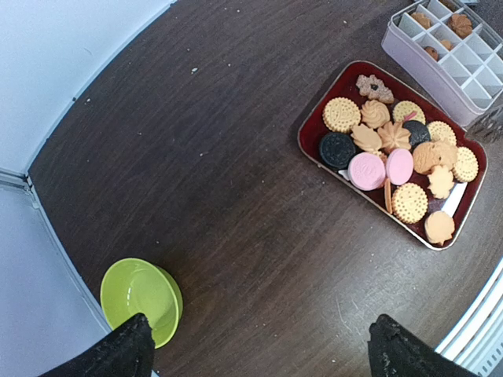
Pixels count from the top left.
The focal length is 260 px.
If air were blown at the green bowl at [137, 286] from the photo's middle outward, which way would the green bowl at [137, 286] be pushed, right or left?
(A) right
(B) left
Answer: (B) left
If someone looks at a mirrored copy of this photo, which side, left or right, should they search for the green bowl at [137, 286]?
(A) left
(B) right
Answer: (B) right
